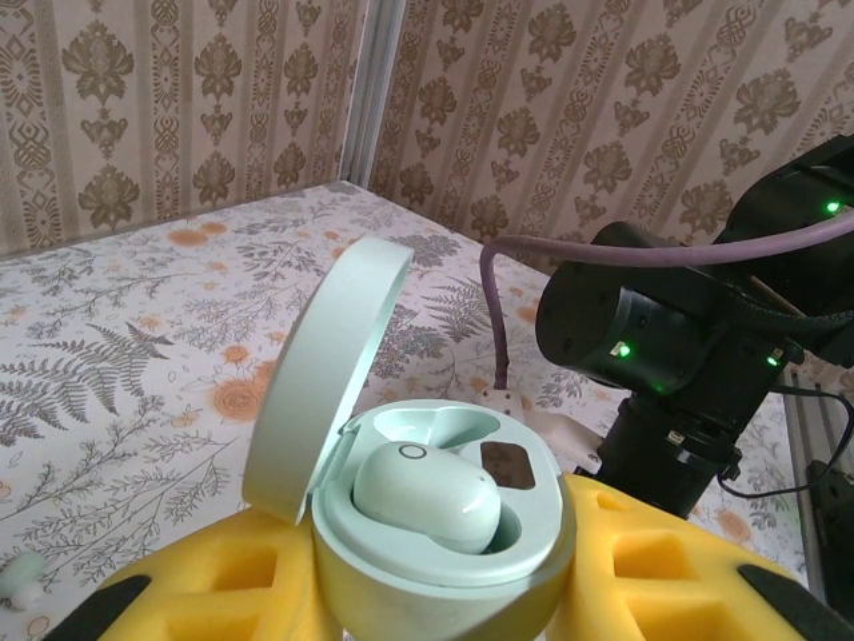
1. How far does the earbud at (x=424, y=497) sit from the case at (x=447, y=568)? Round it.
Roughly 1 centimeter in a straight line.
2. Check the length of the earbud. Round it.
It measures roughly 2 centimeters.
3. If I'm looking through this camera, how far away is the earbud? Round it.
Its depth is about 7 centimeters.
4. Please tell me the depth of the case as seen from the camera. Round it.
The camera is 6 centimeters from the case.
